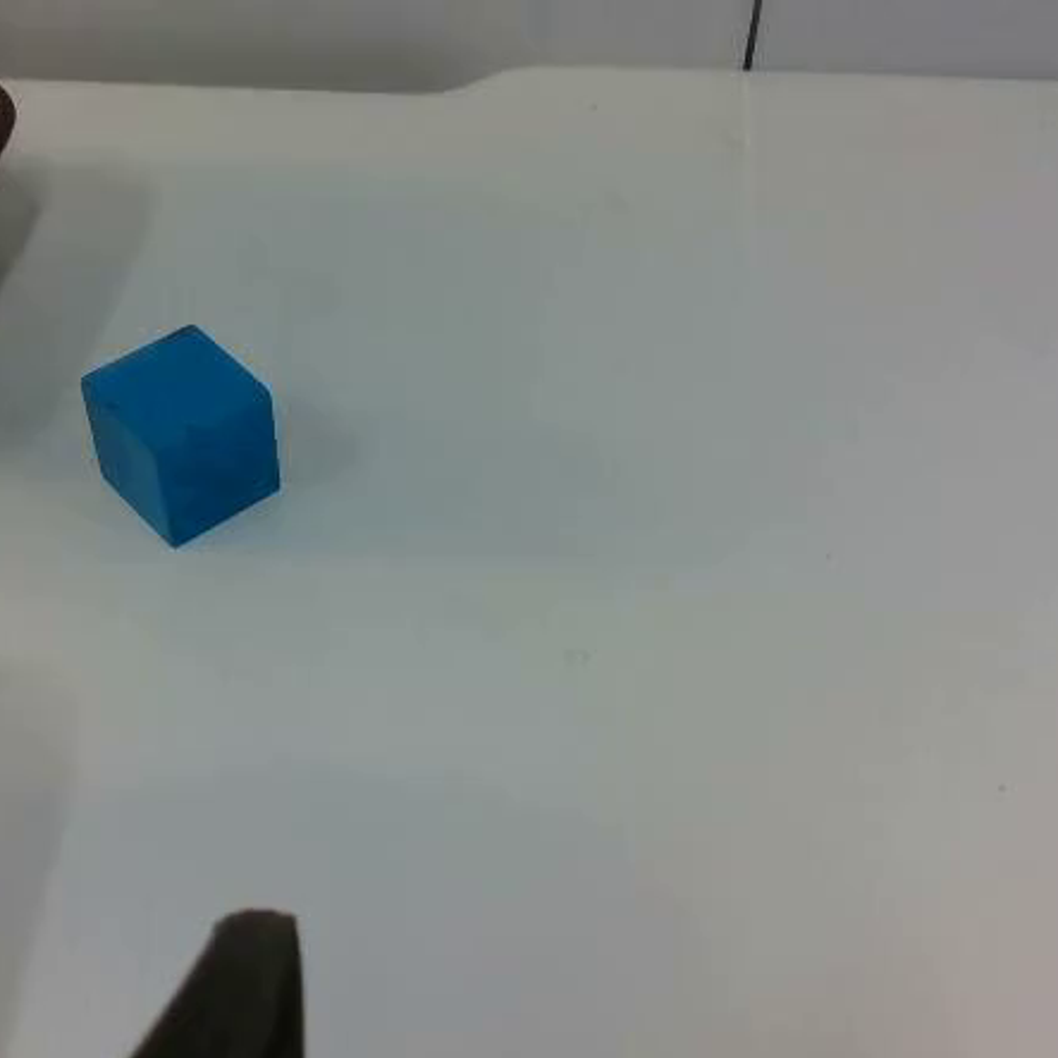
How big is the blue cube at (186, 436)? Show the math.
Physical size ≈ 6.7 cm
Edge pixels: (143, 349), (228, 518)
Apparent size = √((228 - 143)² + (518 - 349)²) = 189 px
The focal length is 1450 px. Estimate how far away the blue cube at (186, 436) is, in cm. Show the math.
Distance from the camera = focal length · physical size / apparent size = 1450 · 6.7 / 189 = 51.4 cm
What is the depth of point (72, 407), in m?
0.576
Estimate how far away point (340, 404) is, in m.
0.572
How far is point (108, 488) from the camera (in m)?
0.546
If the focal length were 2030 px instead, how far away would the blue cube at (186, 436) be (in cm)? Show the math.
Distance from the camera = focal length · physical size / apparent size = 2030 · 6.7 / 189 = 72.0 cm
